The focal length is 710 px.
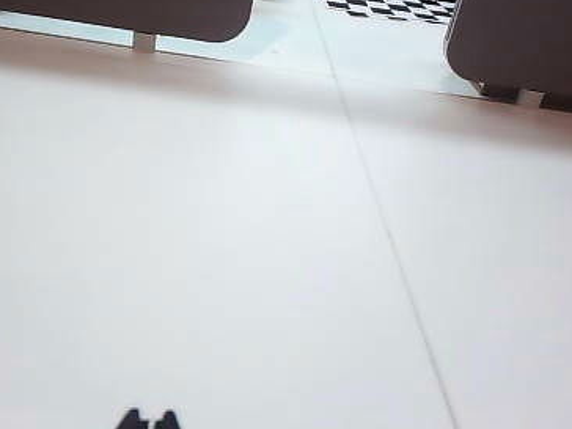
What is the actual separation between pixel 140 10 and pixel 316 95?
0.626ft

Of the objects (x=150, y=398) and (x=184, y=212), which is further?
(x=184, y=212)

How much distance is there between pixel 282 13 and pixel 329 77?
0.240 m

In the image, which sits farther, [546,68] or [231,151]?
[546,68]

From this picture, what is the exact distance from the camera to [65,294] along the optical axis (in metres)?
0.365

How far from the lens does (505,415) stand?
35.7 cm

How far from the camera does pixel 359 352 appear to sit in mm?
374

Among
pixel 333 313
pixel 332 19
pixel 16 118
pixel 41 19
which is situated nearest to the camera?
pixel 333 313

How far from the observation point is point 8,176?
45.3cm

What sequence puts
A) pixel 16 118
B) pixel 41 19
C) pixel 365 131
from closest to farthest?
pixel 16 118 → pixel 365 131 → pixel 41 19

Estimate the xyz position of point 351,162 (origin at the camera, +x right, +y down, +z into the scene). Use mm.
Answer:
(51, -41, 570)

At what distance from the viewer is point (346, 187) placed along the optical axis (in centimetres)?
53.2

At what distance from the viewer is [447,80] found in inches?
31.52

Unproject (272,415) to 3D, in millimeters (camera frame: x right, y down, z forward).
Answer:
(-6, 89, 326)

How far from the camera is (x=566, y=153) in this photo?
67.7 cm

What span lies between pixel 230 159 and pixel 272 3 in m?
0.505

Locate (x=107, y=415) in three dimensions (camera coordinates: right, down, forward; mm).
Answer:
(-76, 85, 305)

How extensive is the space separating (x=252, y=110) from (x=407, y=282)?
0.250 m

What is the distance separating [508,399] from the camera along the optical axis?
368 mm

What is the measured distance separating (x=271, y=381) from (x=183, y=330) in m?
0.051

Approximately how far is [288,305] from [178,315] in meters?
0.062

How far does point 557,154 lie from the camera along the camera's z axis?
2.193 ft
